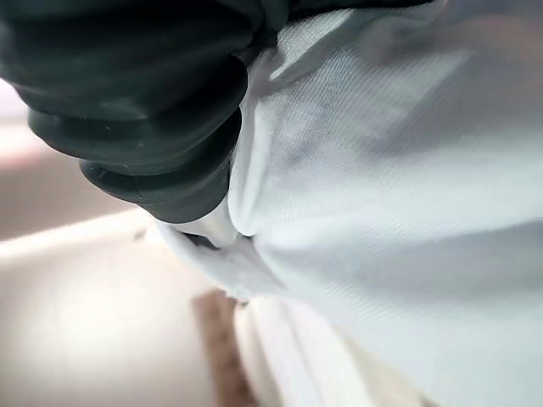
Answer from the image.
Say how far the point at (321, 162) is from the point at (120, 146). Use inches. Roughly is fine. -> roughly 2 in
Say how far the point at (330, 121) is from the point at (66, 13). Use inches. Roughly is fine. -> roughly 2 in
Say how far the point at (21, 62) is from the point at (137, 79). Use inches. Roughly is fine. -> roughly 1 in
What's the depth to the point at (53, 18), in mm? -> roughly 50 mm
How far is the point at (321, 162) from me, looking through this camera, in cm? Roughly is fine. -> roughly 7 cm
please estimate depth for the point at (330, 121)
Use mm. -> roughly 64 mm
